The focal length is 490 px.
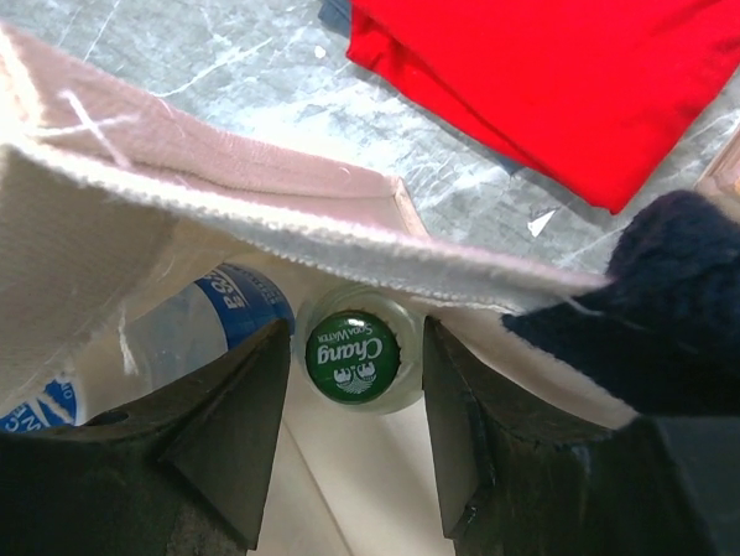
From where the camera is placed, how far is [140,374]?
0.12 metres

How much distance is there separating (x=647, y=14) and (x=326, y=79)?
182 millimetres

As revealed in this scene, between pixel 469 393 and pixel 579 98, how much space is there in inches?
8.67

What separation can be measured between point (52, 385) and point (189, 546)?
0.05 metres

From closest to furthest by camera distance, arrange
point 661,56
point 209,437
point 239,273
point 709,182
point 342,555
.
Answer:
point 209,437 → point 239,273 → point 661,56 → point 709,182 → point 342,555

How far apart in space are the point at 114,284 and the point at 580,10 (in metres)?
0.26

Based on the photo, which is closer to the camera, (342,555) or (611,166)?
(611,166)

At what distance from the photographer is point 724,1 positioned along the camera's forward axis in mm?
237

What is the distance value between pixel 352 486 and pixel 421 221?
171 mm

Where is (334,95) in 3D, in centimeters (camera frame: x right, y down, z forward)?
(-2.3, -11.7, 31.0)

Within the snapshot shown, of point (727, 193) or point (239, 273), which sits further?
point (727, 193)

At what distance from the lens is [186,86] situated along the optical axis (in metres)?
0.32

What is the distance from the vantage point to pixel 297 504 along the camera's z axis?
0.30 meters

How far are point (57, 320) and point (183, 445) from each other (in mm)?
28

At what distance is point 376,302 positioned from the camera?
14.3cm

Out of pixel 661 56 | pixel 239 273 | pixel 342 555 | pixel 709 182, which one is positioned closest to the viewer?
pixel 239 273

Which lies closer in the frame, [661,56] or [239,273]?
[239,273]

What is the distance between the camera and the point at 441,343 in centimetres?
12.1

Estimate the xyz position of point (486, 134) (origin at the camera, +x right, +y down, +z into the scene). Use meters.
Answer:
(0.068, -0.083, 0.280)

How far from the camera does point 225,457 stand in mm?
89

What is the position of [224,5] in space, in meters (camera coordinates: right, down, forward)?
(-0.097, -0.181, 0.318)

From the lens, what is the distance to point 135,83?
1.065 ft

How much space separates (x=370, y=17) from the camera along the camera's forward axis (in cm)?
27.5
